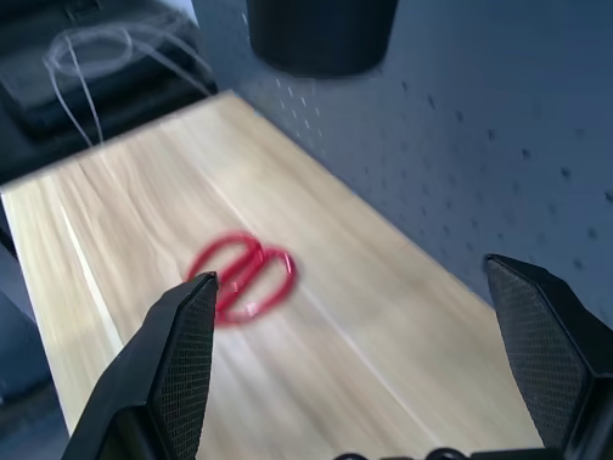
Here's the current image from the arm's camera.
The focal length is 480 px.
point (107, 342) camera distance (centimetres): 36.1
lens-to-point (131, 414) distance (centimetres): 7.9
point (184, 231) camera depth (centimetres): 43.3
point (116, 427) camera distance (centimetres): 7.7
farther from viewpoint point (206, 209) vs point (426, 409): point (206, 209)
sensor-to-point (37, 106) distance (centimetres): 75.4
